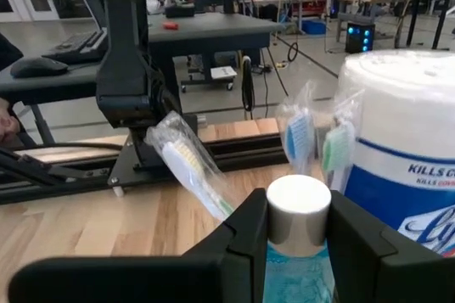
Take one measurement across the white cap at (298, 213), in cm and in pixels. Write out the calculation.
Actual size ≈ 2.8 cm
Endpoints: (298, 175), (298, 256)
Apparent size = 256 - 175 = 81 px
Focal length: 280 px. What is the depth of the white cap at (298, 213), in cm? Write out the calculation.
Depth = focal length × actual size / apparent size = 280 × 2.8 / 81 = 9.7 cm
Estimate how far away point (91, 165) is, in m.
0.44
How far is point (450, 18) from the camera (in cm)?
439.2
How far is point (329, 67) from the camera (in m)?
3.95
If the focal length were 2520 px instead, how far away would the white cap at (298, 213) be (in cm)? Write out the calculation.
Depth = focal length × actual size / apparent size = 2520 × 2.8 / 81 = 87.1 cm
